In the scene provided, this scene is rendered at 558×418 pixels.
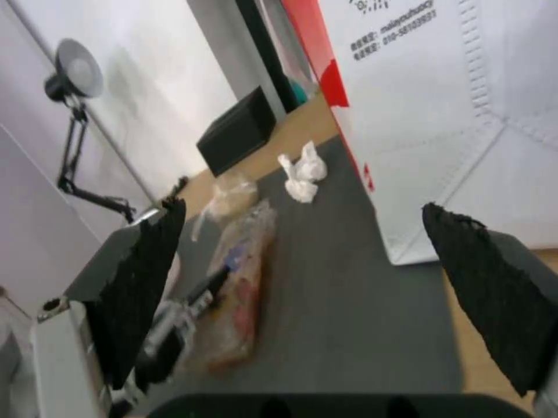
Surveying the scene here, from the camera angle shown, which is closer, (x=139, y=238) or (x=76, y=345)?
(x=76, y=345)

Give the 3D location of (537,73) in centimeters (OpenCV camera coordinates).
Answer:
(14.5, -5.8, 15.9)

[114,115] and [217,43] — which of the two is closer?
[217,43]

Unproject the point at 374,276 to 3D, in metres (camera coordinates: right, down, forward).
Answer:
(0.097, 0.051, 0.291)

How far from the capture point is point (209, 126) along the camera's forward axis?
0.893 meters

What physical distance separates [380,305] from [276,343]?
0.384ft

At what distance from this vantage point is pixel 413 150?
217 mm

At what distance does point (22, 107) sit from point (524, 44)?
149.1 cm

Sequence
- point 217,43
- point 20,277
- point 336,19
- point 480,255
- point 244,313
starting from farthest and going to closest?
point 20,277
point 217,43
point 244,313
point 336,19
point 480,255

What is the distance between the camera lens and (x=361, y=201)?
0.376m

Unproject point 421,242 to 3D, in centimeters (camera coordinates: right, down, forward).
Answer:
(12.6, 2.2, 25.3)

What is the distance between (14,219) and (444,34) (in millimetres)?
1451

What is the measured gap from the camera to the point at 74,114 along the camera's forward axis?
2.784 feet

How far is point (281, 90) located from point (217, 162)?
29.6 cm

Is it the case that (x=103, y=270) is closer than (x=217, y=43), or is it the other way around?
(x=103, y=270)

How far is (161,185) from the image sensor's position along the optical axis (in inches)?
45.34

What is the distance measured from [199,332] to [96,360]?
293mm

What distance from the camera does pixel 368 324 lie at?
0.862 ft

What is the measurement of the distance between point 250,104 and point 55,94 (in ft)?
1.859

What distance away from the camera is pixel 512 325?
3.02 inches

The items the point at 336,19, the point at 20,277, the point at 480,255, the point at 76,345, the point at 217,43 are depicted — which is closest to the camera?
the point at 76,345

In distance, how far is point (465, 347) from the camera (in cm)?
20.7

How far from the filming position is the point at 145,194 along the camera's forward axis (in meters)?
1.176
